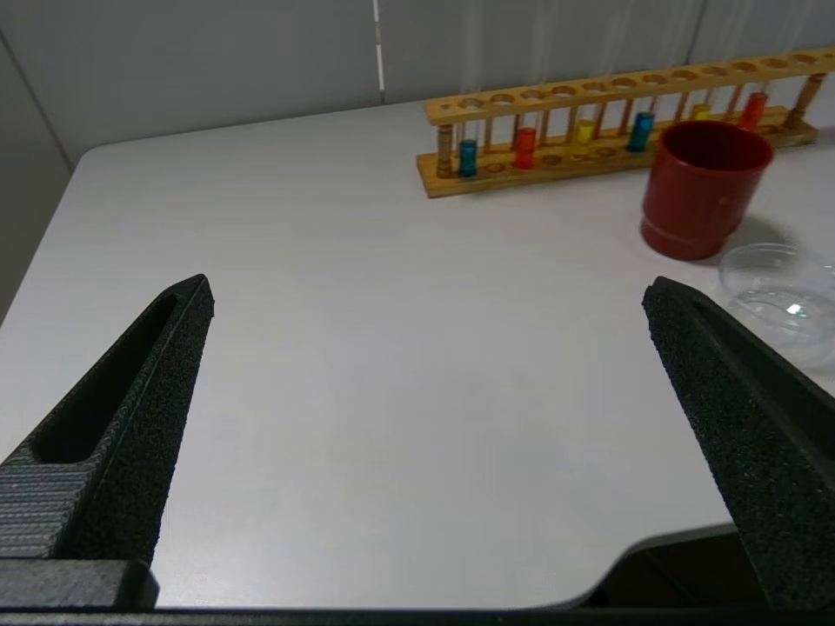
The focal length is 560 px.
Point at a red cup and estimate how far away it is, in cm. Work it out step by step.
Position in the image: (696, 181)
Endpoints: (684, 259), (723, 122)
Span in the image = sqrt((723 - 684)^2 + (259 - 122)^2) = 142 px
Actual span ≈ 11.4 cm
Depth = focal length * actual span / span in the image = 560 * 11.4 / 142 = 45.0 cm
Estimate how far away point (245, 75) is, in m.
0.677
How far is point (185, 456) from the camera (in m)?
0.370
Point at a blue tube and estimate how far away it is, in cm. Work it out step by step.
Position in the image: (645, 118)
Endpoints: (636, 152), (647, 112)
Span in the image = sqrt((647 - 636)^2 + (152 - 112)^2) = 41 px
Actual span ≈ 4.0 cm
Depth = focal length * actual span / span in the image = 560 * 4.0 / 41 = 54.6 cm
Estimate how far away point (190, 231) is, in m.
0.541
